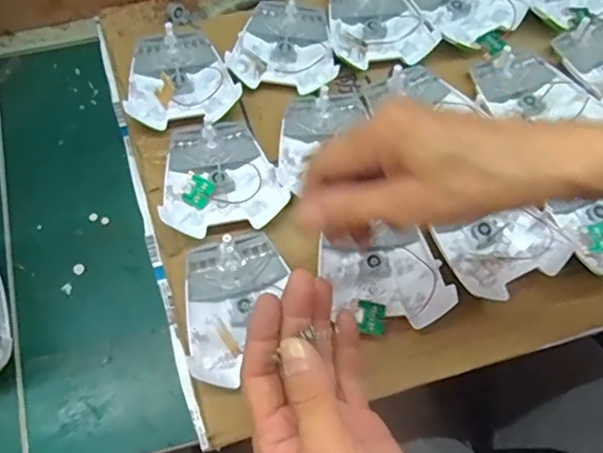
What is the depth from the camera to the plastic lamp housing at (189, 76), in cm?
49.3
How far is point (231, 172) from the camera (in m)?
0.44
